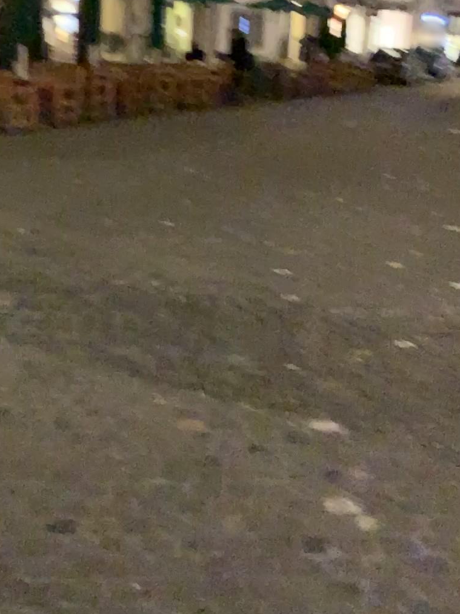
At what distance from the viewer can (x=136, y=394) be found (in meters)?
3.48

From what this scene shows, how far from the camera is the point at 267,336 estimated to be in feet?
13.6

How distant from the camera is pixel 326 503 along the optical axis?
2750 mm

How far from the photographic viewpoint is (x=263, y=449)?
308cm

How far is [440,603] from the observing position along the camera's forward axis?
7.59 ft

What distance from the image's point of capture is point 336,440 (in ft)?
10.4

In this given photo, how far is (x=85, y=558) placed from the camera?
2418mm

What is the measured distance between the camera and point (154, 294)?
468cm
